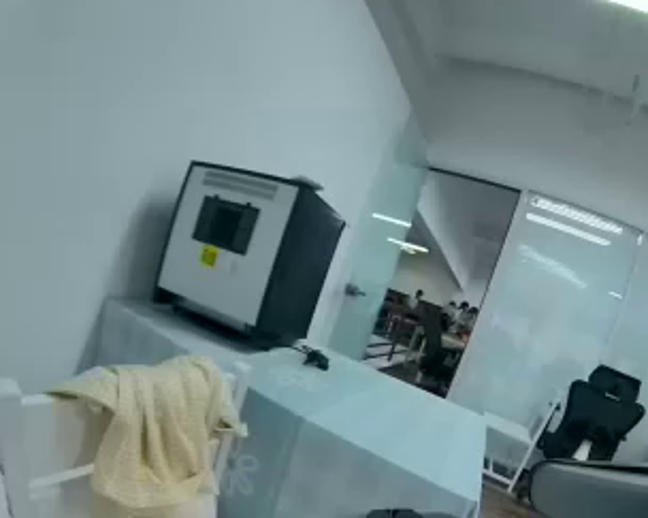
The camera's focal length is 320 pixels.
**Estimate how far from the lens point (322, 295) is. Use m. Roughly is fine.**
~2.03 m

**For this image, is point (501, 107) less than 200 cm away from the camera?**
no

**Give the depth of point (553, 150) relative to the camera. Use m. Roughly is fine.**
~2.38 m

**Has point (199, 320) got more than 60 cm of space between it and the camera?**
yes

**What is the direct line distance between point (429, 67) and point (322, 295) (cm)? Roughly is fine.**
~232 cm

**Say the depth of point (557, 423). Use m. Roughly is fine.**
~1.99 m

